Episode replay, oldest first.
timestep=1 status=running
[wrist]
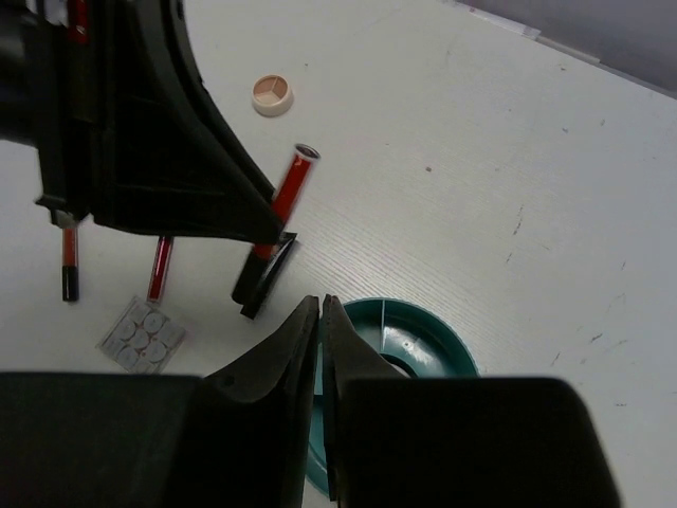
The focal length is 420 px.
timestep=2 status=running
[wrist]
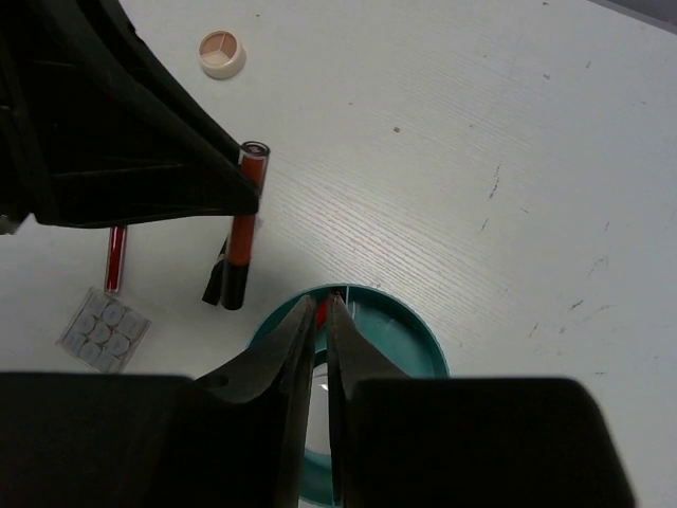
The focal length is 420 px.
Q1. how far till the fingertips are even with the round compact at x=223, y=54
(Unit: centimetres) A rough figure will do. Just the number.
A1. 36

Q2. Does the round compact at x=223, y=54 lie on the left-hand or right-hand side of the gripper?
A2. left

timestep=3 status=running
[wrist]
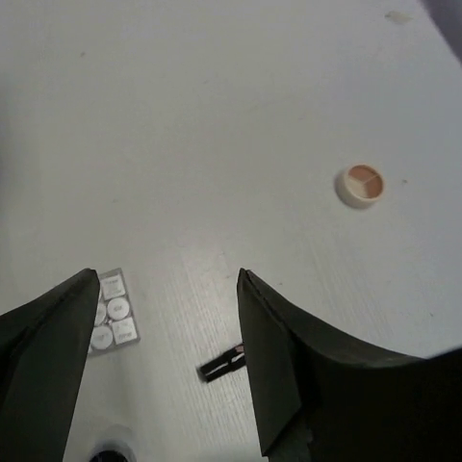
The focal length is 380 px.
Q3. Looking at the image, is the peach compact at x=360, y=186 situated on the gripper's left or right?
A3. right

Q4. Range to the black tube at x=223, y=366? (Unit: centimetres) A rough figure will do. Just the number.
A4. 33

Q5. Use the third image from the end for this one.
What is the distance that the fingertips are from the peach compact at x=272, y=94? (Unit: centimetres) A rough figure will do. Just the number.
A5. 41

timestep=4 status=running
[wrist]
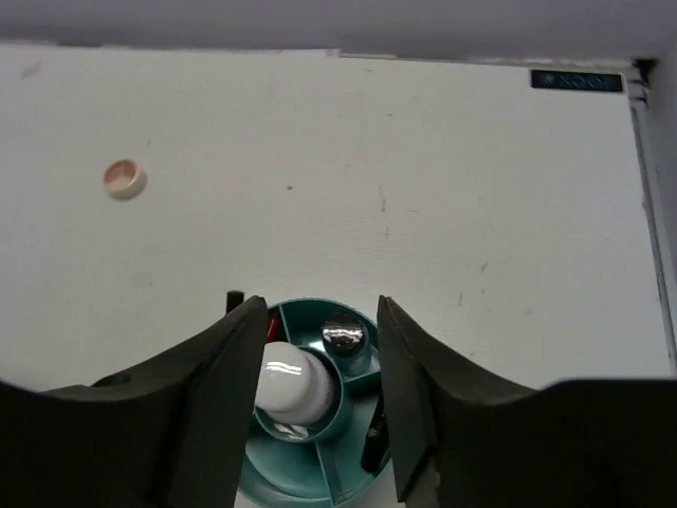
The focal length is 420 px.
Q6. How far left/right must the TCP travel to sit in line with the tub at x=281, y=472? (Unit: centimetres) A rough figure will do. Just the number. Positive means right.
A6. -4

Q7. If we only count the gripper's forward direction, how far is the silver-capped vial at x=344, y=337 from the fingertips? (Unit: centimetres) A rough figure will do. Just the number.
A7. 6

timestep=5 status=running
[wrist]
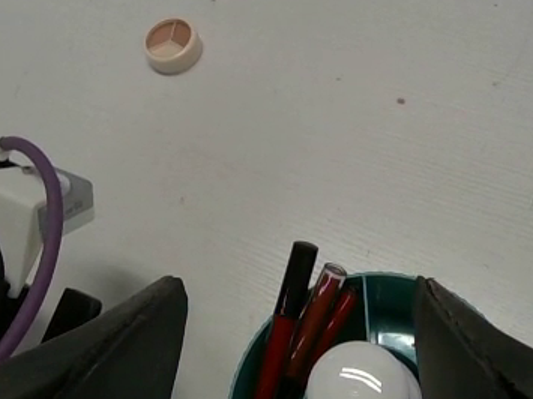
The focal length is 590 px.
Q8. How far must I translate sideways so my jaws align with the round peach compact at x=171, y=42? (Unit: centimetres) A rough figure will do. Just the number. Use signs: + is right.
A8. -13

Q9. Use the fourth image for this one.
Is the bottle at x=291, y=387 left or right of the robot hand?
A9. left

